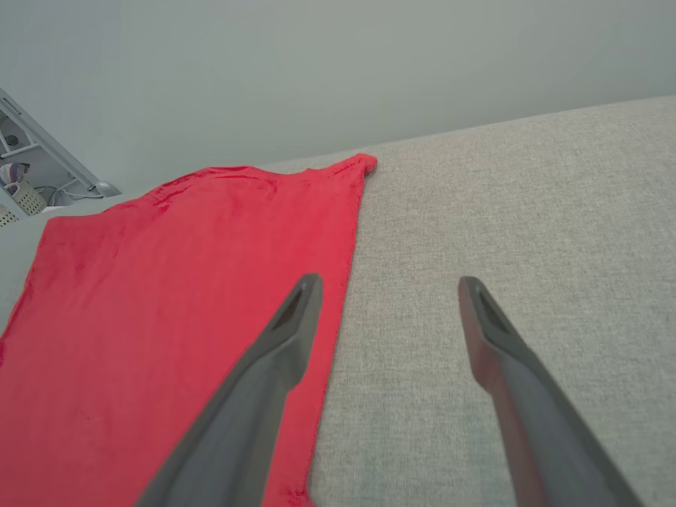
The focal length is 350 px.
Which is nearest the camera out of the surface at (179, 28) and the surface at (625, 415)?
surface at (625, 415)
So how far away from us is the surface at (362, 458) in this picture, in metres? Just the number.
0.173
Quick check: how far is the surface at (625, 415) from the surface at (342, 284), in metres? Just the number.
0.170
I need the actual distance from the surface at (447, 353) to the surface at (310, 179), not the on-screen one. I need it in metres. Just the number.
0.217
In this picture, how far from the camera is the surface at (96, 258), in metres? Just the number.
0.362
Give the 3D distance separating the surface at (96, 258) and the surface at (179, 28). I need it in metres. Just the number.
0.342
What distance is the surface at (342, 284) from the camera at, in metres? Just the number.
0.239
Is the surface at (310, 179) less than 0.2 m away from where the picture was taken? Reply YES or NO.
NO
